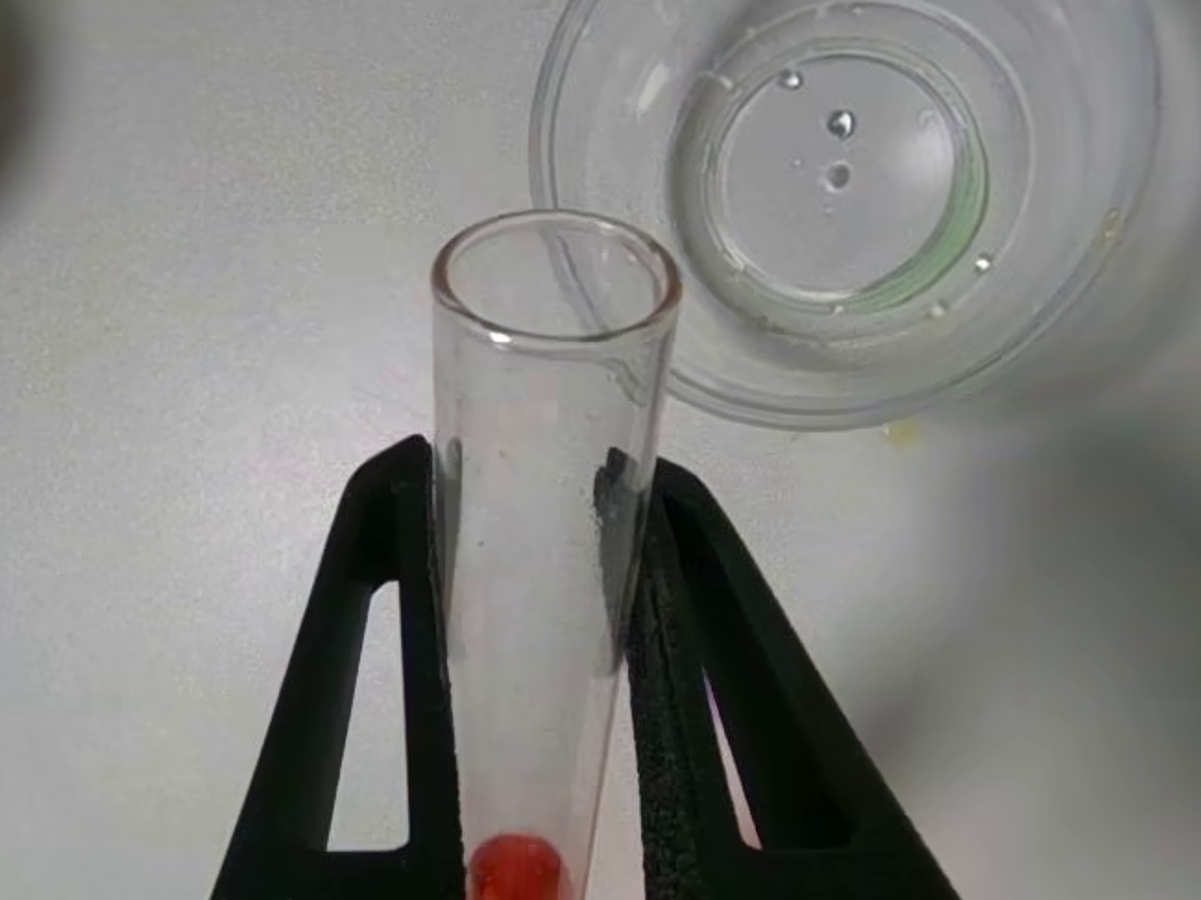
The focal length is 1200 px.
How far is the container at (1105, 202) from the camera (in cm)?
20.6
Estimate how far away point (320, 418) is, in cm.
25.9
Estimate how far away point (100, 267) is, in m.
0.276
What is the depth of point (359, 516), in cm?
12.1
